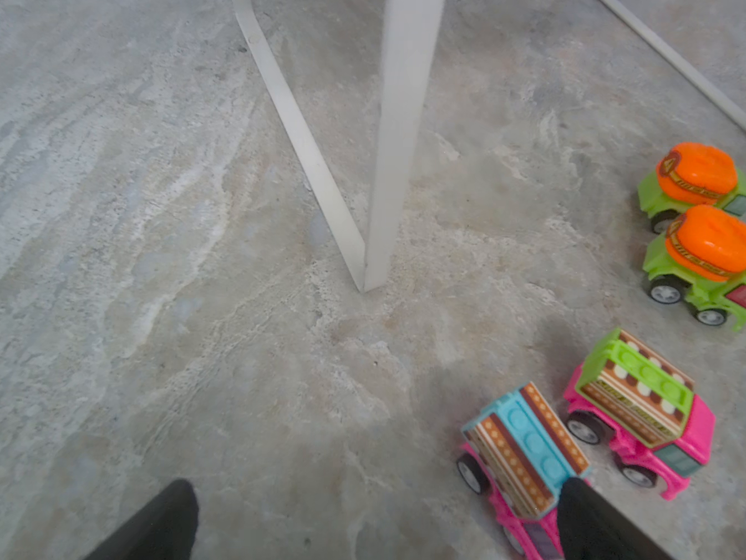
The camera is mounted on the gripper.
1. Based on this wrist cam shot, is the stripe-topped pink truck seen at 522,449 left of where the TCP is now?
no
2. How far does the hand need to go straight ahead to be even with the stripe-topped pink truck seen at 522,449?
The stripe-topped pink truck seen at 522,449: 17 mm.
